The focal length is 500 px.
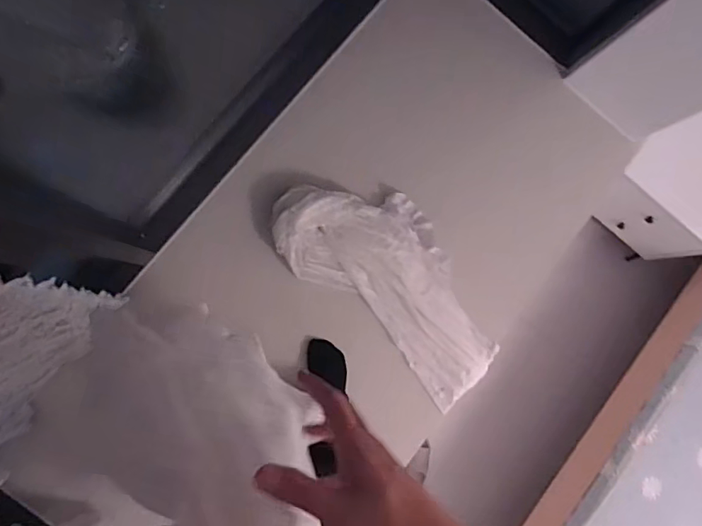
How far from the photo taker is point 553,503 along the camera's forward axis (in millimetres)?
1486

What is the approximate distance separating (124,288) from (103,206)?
0.19 metres

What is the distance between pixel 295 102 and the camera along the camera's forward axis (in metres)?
1.22

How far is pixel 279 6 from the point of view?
114.6 centimetres

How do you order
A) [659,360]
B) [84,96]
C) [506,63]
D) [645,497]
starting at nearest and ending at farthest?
1. [84,96]
2. [645,497]
3. [659,360]
4. [506,63]

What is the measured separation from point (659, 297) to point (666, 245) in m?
0.21

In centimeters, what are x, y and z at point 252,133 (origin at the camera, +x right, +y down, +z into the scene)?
(-23.6, -31.0, 119.0)

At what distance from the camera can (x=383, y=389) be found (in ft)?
3.95

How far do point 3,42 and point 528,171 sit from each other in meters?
1.60

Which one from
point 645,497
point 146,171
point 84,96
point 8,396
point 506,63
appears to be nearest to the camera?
point 8,396

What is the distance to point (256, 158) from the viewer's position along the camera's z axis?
1191mm

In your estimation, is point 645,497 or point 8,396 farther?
point 645,497

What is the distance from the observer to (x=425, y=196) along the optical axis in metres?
2.01

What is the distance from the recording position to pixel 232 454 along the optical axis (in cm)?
36.0

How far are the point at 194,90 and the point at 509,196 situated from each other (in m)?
1.26

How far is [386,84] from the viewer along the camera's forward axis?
1857 mm

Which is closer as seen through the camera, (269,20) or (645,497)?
(269,20)

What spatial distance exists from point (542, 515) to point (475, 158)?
4.077 feet

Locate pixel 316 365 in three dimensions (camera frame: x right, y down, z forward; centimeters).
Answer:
(-8.2, 24.5, 119.5)

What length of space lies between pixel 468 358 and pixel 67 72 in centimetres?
105.0

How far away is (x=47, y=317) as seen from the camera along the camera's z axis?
2.566 feet

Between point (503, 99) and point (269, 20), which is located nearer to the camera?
point (269, 20)

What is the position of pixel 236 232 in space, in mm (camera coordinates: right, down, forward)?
(-274, -72, 1196)
